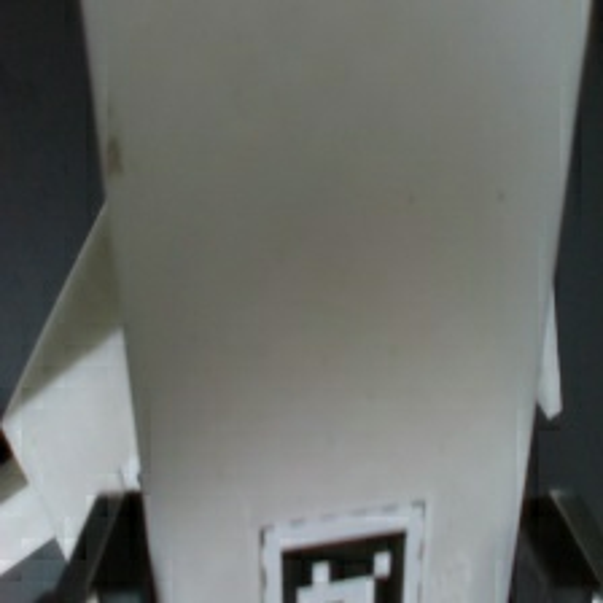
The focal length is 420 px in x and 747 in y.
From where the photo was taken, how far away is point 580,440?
0.957ft

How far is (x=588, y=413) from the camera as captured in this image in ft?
0.944

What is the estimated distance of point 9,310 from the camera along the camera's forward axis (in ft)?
0.720

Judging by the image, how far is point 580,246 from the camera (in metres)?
0.260

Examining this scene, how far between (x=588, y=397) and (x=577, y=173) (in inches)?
3.58

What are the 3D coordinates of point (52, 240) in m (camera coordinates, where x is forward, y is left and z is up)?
(0.216, 0.128, 0.016)

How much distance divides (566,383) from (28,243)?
0.321 meters

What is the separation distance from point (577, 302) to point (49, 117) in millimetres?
304

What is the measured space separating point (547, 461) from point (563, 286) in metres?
0.072

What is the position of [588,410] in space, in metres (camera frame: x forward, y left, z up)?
(0.287, -0.190, -0.043)

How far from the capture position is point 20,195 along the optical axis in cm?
20.9

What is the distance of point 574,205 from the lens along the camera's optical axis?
254mm

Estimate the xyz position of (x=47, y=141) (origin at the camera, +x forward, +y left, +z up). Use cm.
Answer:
(20.5, 12.4, 4.2)

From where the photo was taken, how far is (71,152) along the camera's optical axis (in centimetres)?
20.8

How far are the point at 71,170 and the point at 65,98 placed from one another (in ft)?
0.065

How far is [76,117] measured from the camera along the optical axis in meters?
0.205

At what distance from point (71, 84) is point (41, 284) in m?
0.061

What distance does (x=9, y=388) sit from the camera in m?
0.228
